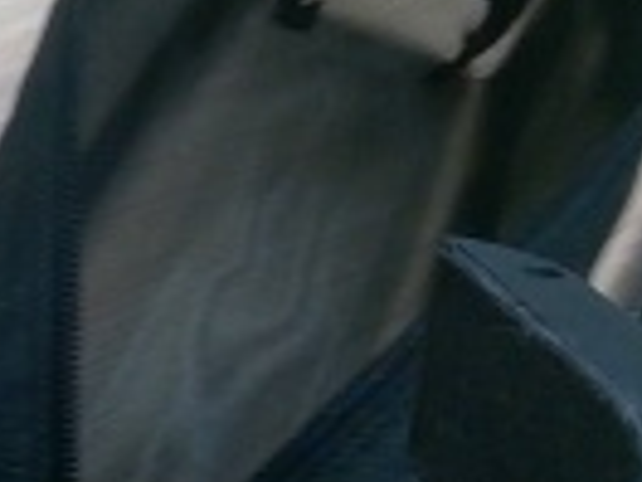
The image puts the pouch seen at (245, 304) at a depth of 9 in.
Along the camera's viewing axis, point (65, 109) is 5 in out.
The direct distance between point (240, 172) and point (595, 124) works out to 3 in.
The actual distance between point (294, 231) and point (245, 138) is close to 1 in.
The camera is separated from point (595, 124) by 8 in.
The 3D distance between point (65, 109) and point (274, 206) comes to 4 in.
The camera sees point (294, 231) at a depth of 9 in.
